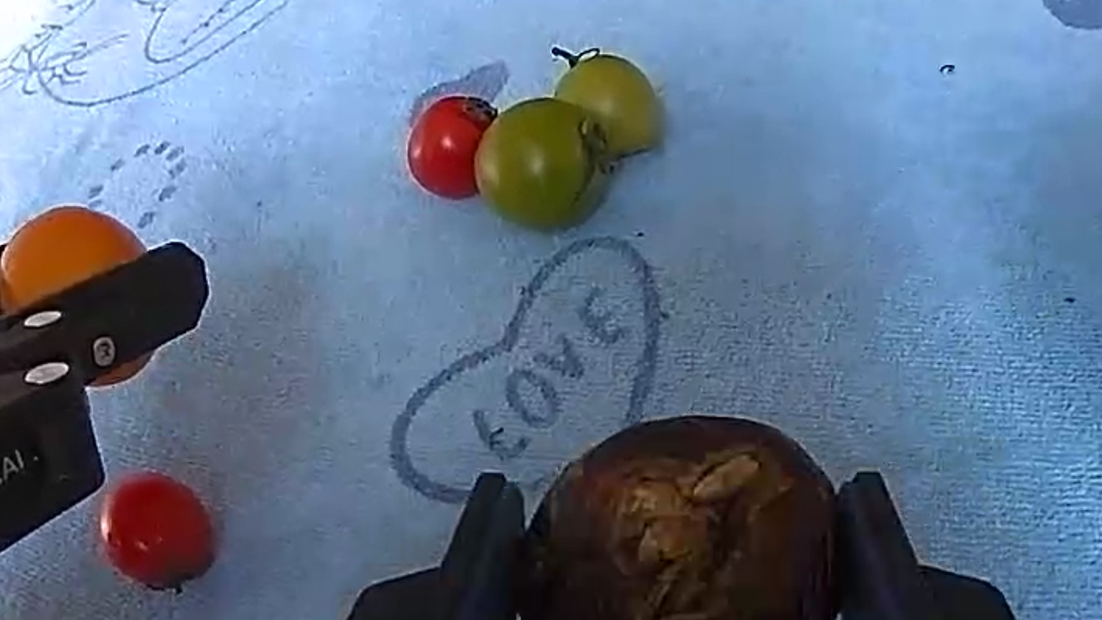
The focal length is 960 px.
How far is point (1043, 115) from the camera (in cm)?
25.3
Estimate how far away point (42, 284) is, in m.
0.167
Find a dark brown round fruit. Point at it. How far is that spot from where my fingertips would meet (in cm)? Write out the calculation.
Where the fingertips would meet: pixel (678, 526), depth ≈ 12.9 cm
Dark brown round fruit: pixel (678, 592), depth ≈ 10.1 cm
Forward = object depth − fingertip depth = 10.1 − 12.9 = -2.8 cm
Right of the fingertips ≈ 0.0 cm
Down from the fingertips ≈ 0.0 cm
Straight-line distance = √(forward² + right² + down²) = √((-2.8)² + 0.0² + 0.0²) = 2.8 cm
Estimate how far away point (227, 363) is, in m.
0.238
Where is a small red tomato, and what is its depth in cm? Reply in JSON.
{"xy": [152, 523], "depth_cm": 18.3}
